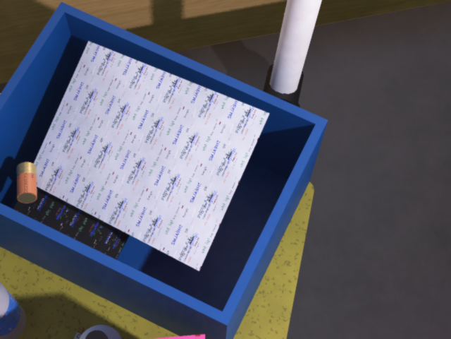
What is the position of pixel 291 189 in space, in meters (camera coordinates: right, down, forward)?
(0.083, 0.025, 1.098)

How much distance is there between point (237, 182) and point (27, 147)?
37.3cm

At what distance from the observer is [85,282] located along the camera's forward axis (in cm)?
122.2

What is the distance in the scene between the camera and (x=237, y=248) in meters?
1.293

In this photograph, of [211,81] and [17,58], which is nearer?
[211,81]

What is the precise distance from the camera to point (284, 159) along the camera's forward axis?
1.280 metres

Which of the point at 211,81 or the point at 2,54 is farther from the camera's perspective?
the point at 2,54

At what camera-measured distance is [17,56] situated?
1712 millimetres

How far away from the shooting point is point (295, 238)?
51.36 inches

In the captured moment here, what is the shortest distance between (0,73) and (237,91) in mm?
768

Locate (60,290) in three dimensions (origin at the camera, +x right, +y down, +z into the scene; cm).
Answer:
(-24.0, 17.6, 126.8)

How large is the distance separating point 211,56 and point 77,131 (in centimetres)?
33.2

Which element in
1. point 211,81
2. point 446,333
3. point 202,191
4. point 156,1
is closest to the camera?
point 202,191

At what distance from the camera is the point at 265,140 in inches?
49.22

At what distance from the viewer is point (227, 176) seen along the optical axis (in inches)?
42.06

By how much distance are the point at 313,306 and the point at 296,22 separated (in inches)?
16.90

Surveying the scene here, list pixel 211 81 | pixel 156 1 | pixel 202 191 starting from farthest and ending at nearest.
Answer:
pixel 156 1 → pixel 211 81 → pixel 202 191

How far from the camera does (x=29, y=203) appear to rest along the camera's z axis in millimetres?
1165

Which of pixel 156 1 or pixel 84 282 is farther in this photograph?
pixel 156 1

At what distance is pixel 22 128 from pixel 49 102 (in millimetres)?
73

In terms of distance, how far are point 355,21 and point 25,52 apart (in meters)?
0.660

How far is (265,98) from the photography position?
1.145 metres

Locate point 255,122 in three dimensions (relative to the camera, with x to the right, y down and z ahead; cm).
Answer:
(3.7, -5.7, 106.6)
